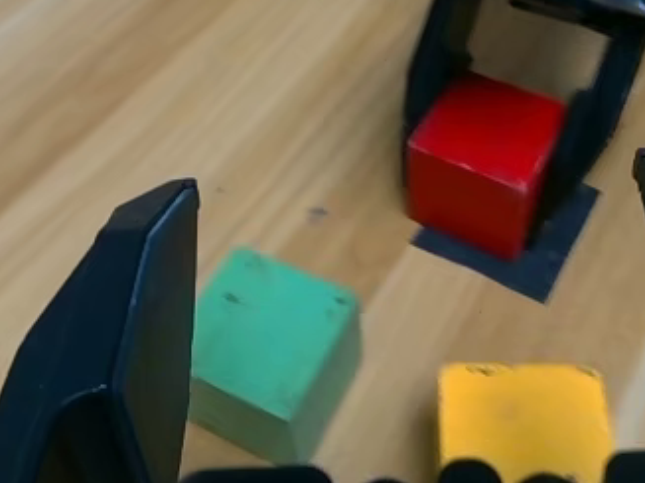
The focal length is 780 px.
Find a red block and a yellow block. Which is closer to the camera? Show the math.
Red block: pixel (478, 154), depth ≈ 24.7 cm
Yellow block: pixel (531, 420), depth ≈ 18.8 cm
Comparison: 18.8 < 24.7
Closer: yellow block
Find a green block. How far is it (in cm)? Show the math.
Location: (277, 344)
Edge pixels: (232, 443), (304, 272)
Span in the image = √((304 - 232)² + (443 - 272)²) = 186 px
Actual span ≈ 5.2 cm
Distance from the camera = focal length · actual span / span in the image = 780 · 5.2 / 186 = 21.8 cm
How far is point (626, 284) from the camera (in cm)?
25.4
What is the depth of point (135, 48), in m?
0.354
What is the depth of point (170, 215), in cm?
10.6
